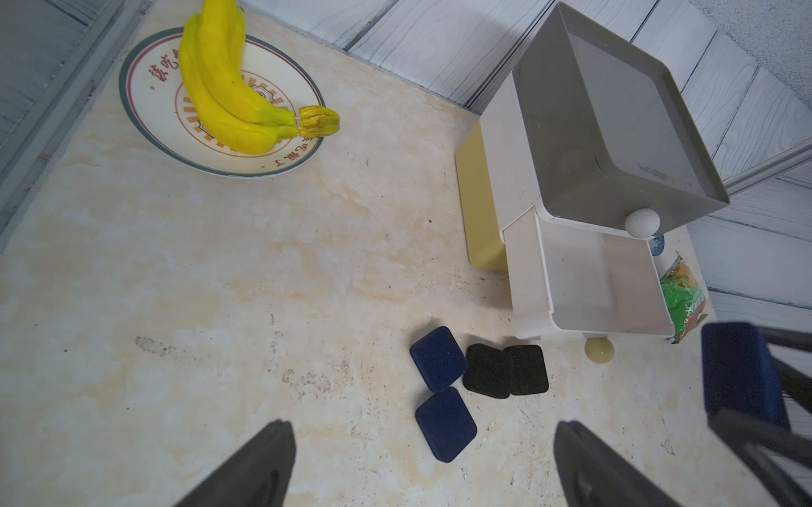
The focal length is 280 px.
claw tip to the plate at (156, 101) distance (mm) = 404
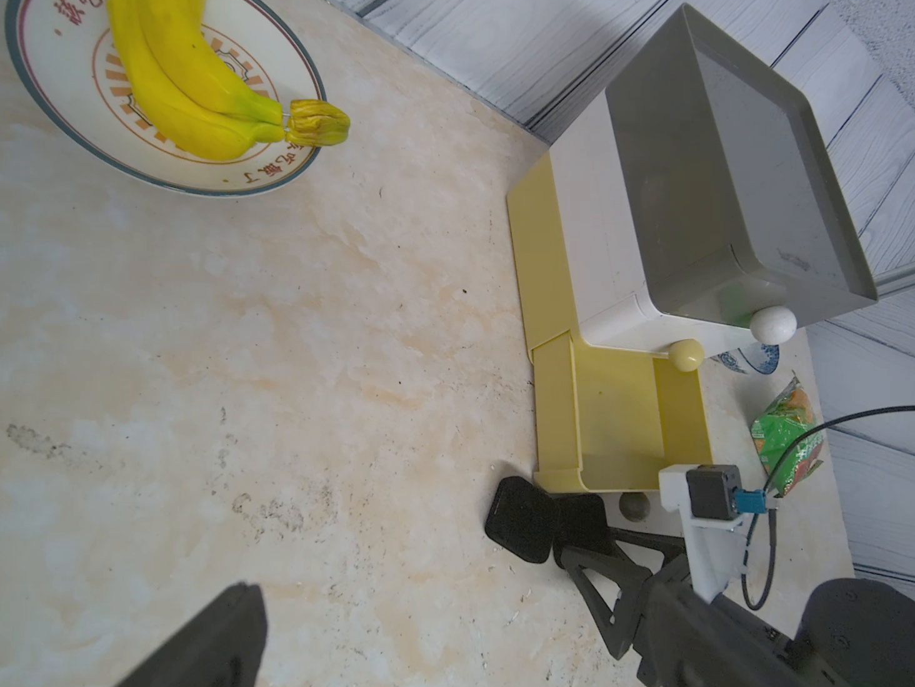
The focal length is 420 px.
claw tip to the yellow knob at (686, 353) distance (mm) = 336
